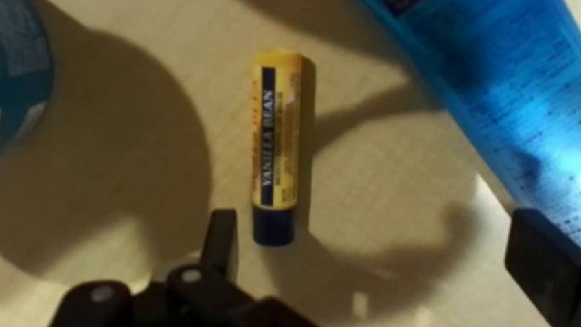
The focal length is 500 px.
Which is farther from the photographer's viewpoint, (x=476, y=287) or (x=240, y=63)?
(x=476, y=287)

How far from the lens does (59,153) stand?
0.184 m

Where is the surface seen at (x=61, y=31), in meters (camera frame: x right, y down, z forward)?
(-0.078, -0.045, 0.171)

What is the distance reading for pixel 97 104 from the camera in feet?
0.585

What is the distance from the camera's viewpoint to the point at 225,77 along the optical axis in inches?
6.91

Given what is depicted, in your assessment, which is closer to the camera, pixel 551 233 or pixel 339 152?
pixel 551 233

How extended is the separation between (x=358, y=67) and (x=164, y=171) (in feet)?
0.259

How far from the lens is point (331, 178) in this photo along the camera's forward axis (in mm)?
186

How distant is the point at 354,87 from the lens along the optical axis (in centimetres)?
17.6

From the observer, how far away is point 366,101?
0.582ft

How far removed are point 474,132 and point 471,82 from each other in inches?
0.66

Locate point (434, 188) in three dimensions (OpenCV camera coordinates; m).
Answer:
(0.053, 0.009, 0.186)

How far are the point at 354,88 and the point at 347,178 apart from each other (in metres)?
0.033

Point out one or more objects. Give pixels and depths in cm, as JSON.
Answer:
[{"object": "yellow stick", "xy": [276, 143], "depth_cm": 16.6}, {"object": "blue tube", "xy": [515, 91], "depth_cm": 15.7}]

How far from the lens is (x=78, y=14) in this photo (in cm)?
17.0

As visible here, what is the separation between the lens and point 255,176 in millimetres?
172

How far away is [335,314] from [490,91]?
4.09 inches

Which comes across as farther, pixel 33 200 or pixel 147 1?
pixel 33 200
